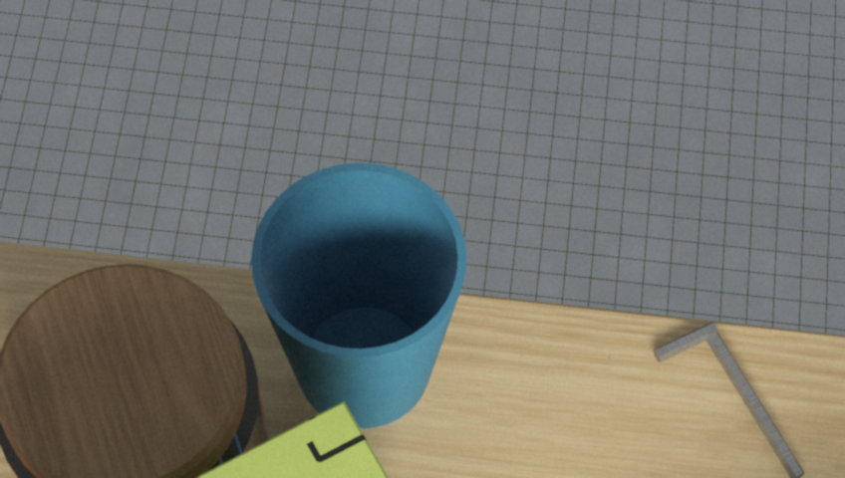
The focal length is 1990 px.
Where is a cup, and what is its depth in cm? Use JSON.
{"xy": [360, 286], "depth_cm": 74.9}
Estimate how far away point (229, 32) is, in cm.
179.1
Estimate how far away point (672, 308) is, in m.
1.676
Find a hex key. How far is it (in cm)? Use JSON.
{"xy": [740, 386], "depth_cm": 74.8}
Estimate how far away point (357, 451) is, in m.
0.551
